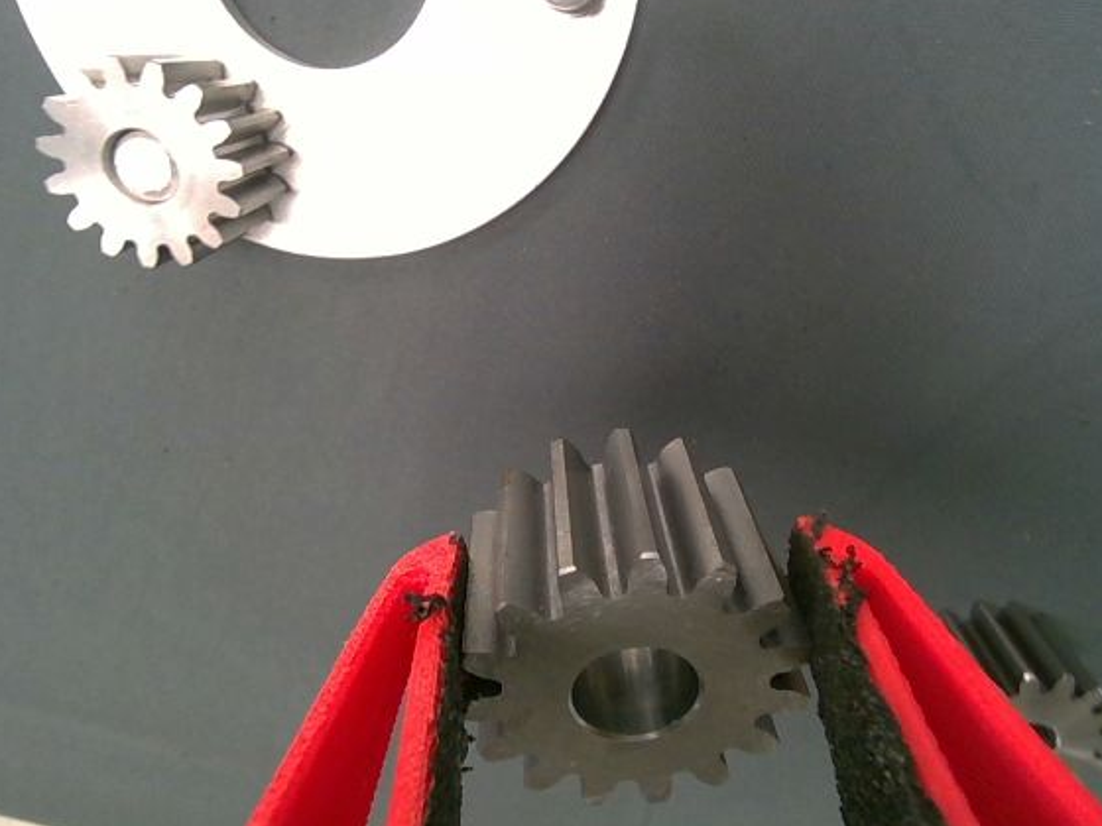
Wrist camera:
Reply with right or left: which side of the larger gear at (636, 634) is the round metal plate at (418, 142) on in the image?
left

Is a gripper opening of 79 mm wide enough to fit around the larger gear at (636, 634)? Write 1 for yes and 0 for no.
1

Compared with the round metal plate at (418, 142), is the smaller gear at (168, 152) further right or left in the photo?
left

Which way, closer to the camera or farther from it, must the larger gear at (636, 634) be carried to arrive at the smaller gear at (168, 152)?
farther

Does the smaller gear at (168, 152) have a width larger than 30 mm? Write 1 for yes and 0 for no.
1

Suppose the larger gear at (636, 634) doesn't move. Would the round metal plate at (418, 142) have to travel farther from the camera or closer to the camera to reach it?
closer

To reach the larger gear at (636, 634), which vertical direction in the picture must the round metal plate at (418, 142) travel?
down

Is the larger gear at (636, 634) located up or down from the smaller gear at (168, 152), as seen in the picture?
down

